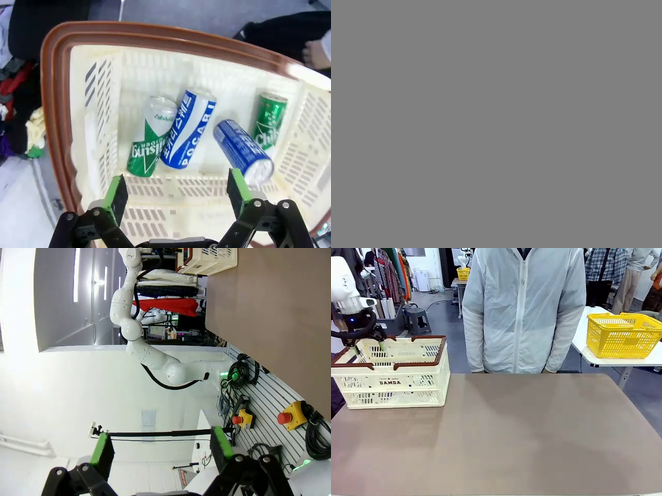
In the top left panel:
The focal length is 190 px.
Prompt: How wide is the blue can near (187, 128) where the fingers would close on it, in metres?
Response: Roughly 0.047 metres.

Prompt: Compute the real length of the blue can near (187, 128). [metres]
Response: It's about 0.133 metres long.

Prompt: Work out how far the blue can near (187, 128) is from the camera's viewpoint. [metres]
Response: I'd estimate 0.274 metres.

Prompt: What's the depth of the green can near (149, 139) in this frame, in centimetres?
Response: Roughly 30.5 centimetres.

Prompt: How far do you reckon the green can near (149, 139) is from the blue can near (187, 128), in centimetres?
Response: Around 6.7 centimetres.

